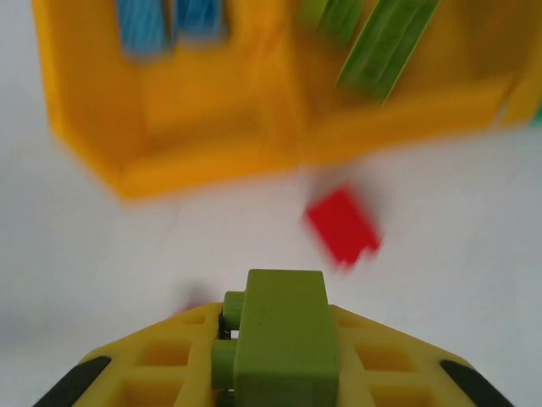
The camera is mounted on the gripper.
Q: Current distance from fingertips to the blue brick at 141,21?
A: The blue brick at 141,21 is 22.1 centimetres away.
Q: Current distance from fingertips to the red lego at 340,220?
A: The red lego at 340,220 is 11.6 centimetres away.
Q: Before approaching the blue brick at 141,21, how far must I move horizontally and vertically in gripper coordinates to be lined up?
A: You'd move 8.9 centimetres left and 8.2 centimetres up.
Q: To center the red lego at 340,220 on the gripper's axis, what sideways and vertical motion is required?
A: Move the gripper 4.0 centimetres right and 2.6 centimetres down.
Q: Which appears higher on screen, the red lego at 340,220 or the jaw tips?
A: In the photo, the red lego at 340,220 appears higher than the jaw tips.
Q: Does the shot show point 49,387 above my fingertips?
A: No.
